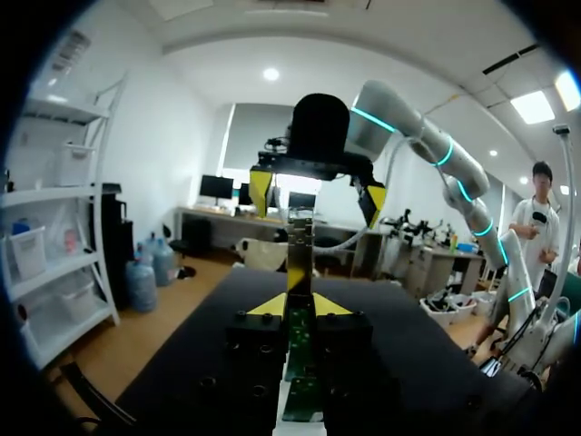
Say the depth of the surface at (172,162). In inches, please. 78.2 in
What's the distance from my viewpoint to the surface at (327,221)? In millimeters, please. 2773 mm
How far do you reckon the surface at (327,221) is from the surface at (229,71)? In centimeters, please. 251.9 cm
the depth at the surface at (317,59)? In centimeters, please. 150.8 cm
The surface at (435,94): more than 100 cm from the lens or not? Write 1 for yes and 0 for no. 1
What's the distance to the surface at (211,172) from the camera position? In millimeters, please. 2976 mm
